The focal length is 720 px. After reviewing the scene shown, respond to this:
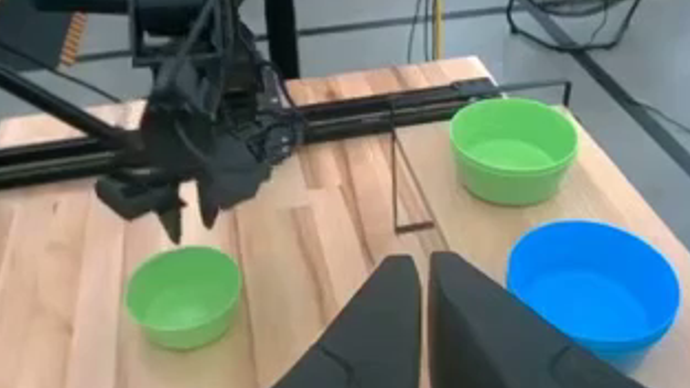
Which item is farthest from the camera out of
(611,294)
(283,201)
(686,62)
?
(686,62)

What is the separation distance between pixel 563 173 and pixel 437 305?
22.97 inches

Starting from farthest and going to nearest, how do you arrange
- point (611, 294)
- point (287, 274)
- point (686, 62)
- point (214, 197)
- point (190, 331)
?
1. point (686, 62)
2. point (287, 274)
3. point (190, 331)
4. point (214, 197)
5. point (611, 294)

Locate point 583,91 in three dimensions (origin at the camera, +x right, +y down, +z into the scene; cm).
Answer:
(88.4, -38.1, 261.9)

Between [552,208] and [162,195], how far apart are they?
13.98 inches

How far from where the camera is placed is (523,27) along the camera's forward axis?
3.048m

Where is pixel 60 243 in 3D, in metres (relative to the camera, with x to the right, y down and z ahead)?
(-0.338, 0.058, 0.857)

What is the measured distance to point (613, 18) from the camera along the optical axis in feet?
9.996

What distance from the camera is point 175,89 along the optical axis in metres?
0.554

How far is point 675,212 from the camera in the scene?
207.4cm

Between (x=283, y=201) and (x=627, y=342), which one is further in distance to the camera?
(x=283, y=201)

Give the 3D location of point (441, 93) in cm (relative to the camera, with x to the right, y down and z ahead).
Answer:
(14.7, -15.2, 107.3)

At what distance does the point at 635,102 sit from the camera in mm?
2535

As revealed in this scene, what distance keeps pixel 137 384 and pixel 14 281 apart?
223 millimetres

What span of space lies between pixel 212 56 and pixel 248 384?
1.029ft

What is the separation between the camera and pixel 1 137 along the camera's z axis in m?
1.017

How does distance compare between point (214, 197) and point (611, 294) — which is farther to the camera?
point (214, 197)

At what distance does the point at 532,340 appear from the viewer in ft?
0.250

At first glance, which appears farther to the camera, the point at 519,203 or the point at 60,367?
the point at 60,367

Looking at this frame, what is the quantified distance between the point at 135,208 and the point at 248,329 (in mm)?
189

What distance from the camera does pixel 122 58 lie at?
3.012 meters

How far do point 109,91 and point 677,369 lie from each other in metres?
2.620

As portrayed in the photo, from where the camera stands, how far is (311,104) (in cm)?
105.8
